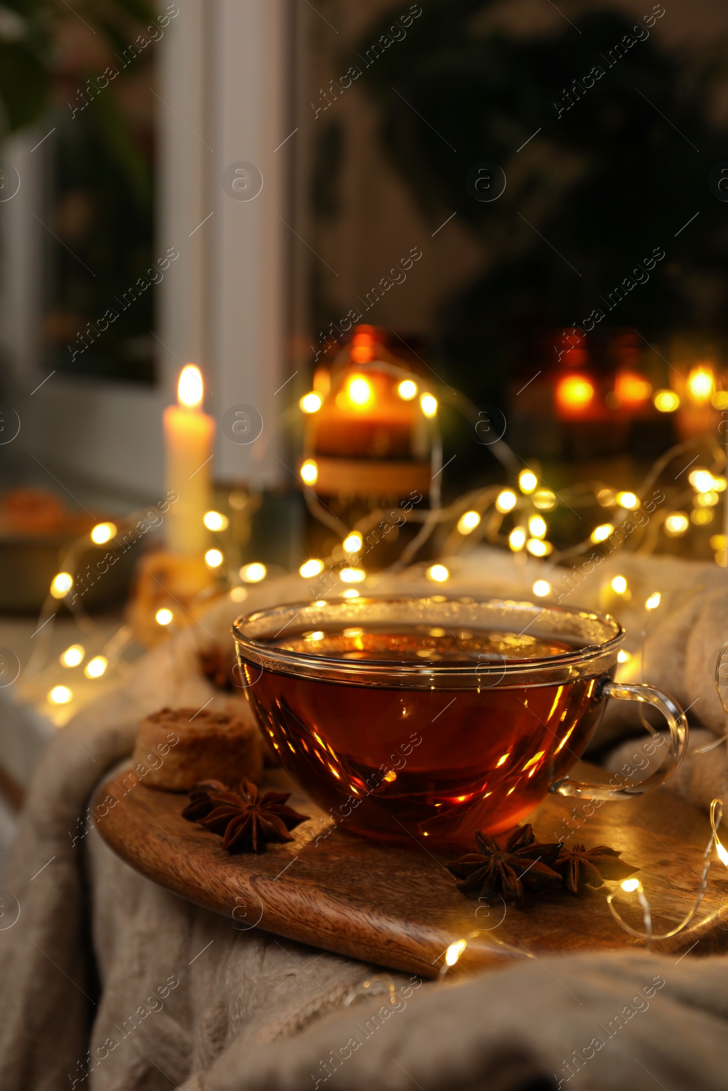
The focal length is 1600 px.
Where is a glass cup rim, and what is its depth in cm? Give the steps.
Location: (429, 673)
Edge pixels: (236, 644), (616, 650)
Apparent span = √((616 - 236)² + (650 - 644)²) = 380 px
Real span ≈ 10.0 cm
Distance = focal length · real span / apparent span = 1600 · 10.0 / 380 = 42.1 cm
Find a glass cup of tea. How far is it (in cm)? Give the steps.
Location: (439, 707)
Edge pixels: (245, 694), (685, 727)
Apparent span = √((685 - 245)² + (727 - 694)²) = 441 px
Real span ≈ 11.9 cm
Distance = focal length · real span / apparent span = 1600 · 11.9 / 441 = 43.2 cm
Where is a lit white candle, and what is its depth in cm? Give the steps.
Location: (188, 466)
Edge pixels: (185, 555), (190, 363)
Apparent span = √((190 - 185)² + (555 - 363)²) = 192 px
Real span ≈ 9.1 cm
Distance = focal length · real span / apparent span = 1600 · 9.1 / 192 = 75.8 cm
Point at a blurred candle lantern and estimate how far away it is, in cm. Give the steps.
Location: (367, 432)
Edge pixels: (376, 565), (382, 330)
Apparent span = √((382 - 376)² + (565 - 330)²) = 235 px
Real span ≈ 11.1 cm
Distance = focal length · real span / apparent span = 1600 · 11.1 / 235 = 75.6 cm
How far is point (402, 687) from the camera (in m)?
0.415
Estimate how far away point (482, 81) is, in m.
0.757
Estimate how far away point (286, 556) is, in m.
0.825
